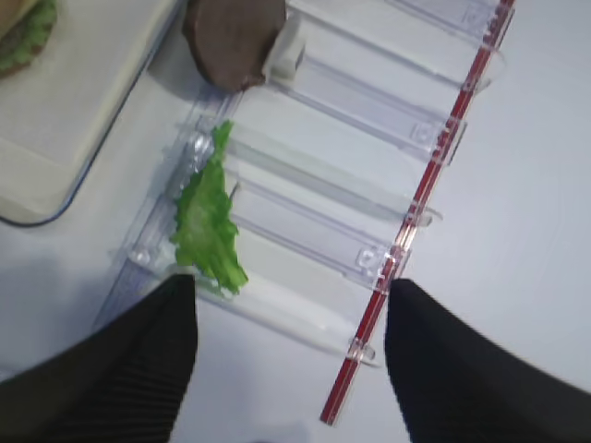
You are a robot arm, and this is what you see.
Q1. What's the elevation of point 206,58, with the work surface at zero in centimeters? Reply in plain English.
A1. Its height is 6.4 cm.

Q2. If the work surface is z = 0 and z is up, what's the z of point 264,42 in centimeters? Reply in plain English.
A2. It's 3.3 cm up.

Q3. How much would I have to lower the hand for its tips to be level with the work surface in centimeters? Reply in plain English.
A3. The tips are 20.9 cm up.

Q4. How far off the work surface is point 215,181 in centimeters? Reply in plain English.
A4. It's 9.1 cm up.

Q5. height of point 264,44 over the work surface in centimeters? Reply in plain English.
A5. It's 3.1 cm up.

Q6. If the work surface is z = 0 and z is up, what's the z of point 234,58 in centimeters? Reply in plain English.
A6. It's 4.7 cm up.

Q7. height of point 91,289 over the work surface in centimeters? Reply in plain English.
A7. It's 0.0 cm up.

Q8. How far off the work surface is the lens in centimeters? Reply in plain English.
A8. It's 33.3 cm up.

